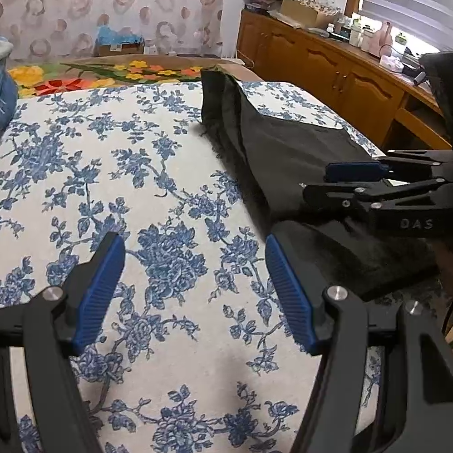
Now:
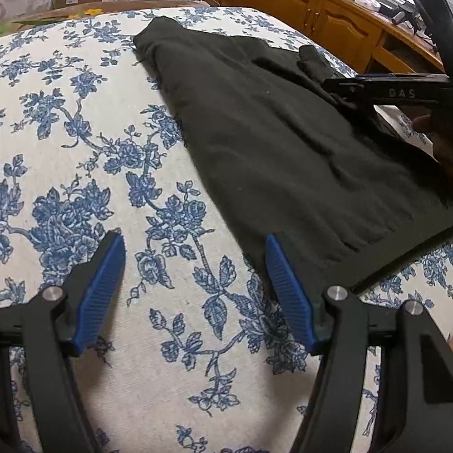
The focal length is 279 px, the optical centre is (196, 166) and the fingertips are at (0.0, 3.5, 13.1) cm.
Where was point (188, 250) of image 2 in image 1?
[247, 270]
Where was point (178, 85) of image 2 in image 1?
[237, 156]
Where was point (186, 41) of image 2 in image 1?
[242, 118]
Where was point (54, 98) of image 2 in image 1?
[142, 156]
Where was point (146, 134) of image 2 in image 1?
[216, 192]
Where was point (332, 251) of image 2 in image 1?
[343, 269]
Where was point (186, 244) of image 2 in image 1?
[246, 267]
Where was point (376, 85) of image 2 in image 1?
[395, 163]
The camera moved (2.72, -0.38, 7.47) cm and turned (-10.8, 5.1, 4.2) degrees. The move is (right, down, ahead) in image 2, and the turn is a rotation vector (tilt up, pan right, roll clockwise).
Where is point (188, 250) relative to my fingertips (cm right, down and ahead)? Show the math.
In image 1: (247, 270)
Lens distortion: too large to triangulate
Depth ≈ 12.8 cm
Right of the camera = (x − centre x) × depth / focal length = (188 − 196) × 12.8 / 279 = -0.4 cm
Down from the camera = (y − centre y) × depth / focal length = (250 − 166) × 12.8 / 279 = 3.9 cm
Offset = (right, down, depth) − fingertips = (-0.4, 3.9, 12.8) − (0.0, 3.5, 13.1) = (-0.4, 0.4, -0.3) cm
Between the fingers? yes
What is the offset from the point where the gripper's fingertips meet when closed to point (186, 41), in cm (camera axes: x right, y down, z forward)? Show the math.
In image 1: (242, 118)
Lens distortion: significant, but it mostly cancels in the depth
Without the rotation = (242, 118) rotated by (10.8, -5.1, -4.2) degrees = (213, 60)
Shift in x = 213 − 186 = 27 px
Pixels from centre = 213 − 196 = 17 px
Depth = (focal length × move right − pixels from centre × move ahead) / shift = (279 × 2.72 − 17 × 7.47) / 27 = (758.88 − 126.99) / 27 = 631.89 / 27 = 23.4 cm
Right of the camera ≈ -0.9 cm
Down from the camera ≈ -11.3 cm
Offset = (right, down, depth) − fingertips = (-0.9, -11.3, 23.4) − (0.0, 3.5, 13.1) = (-0.9, -14.8, 10.3) cm
Between the fingers? no
